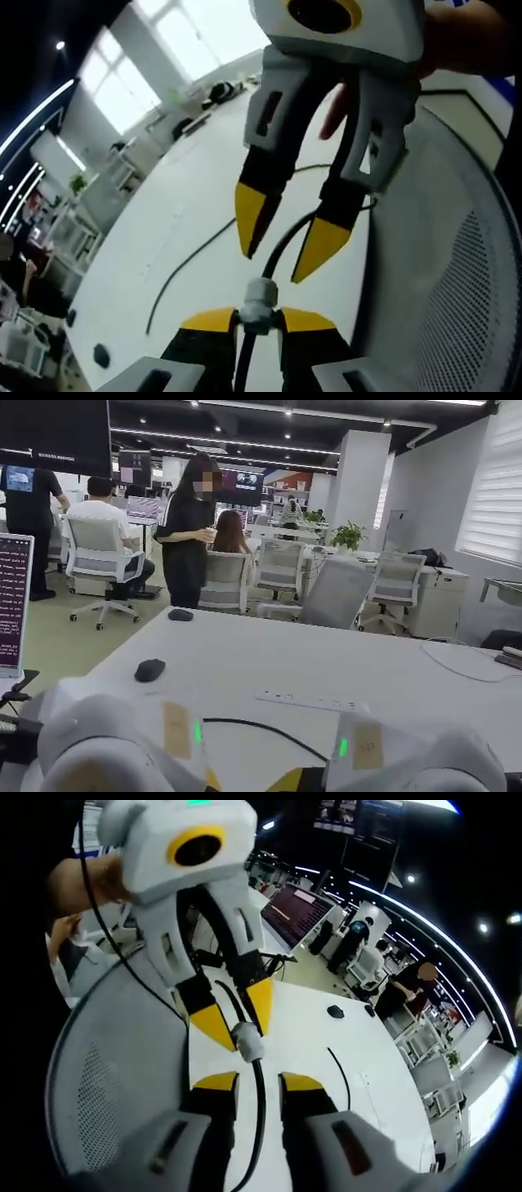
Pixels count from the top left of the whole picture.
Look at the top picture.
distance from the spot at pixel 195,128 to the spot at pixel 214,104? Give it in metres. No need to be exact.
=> 0.3 m
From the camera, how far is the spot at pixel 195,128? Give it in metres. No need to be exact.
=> The spot at pixel 195,128 sits about 1.4 m away.
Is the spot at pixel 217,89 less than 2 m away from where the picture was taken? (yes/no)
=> yes
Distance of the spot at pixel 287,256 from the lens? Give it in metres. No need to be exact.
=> About 0.4 m from the camera.
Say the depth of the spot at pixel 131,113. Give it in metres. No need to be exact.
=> About 3.0 m from the camera.
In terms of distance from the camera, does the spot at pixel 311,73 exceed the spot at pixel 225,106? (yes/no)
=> no
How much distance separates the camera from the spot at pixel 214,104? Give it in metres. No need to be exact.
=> 1.5 m from the camera.
